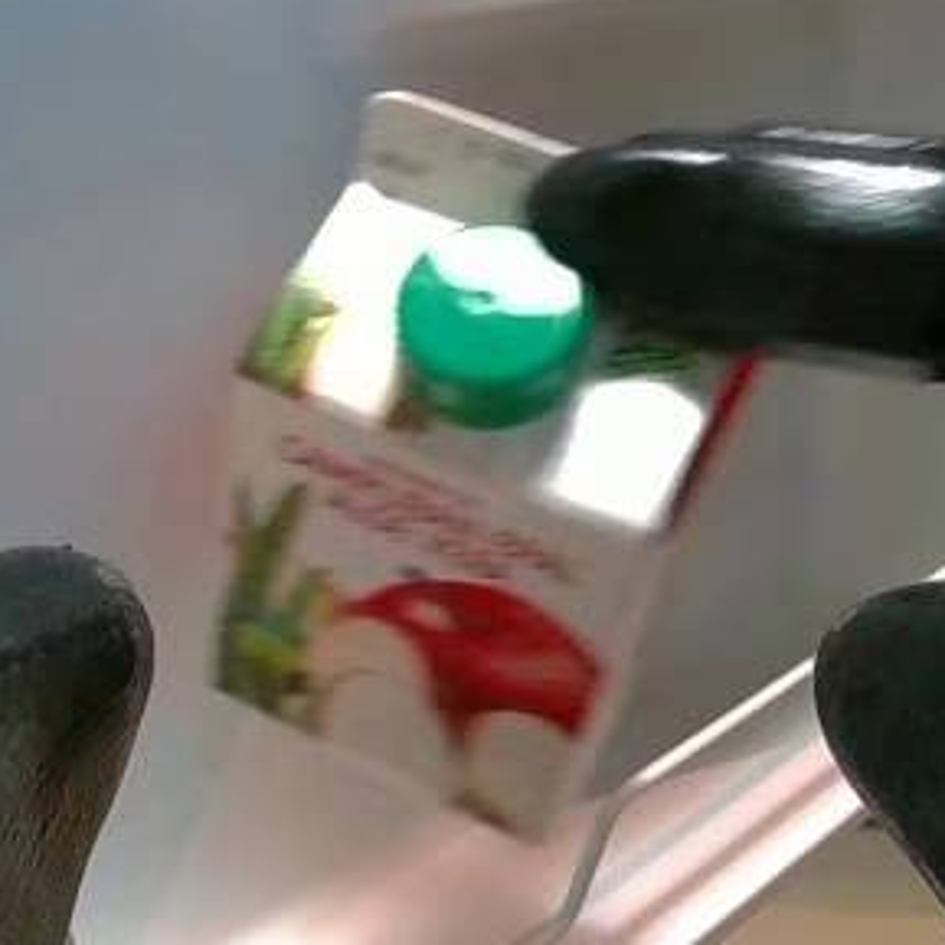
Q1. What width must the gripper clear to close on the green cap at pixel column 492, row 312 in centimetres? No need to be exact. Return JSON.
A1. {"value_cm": 3}

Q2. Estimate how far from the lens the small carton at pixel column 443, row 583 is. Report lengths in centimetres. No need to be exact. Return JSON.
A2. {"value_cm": 21}

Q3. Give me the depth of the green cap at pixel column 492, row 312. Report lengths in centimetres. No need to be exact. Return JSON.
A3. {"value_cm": 19}

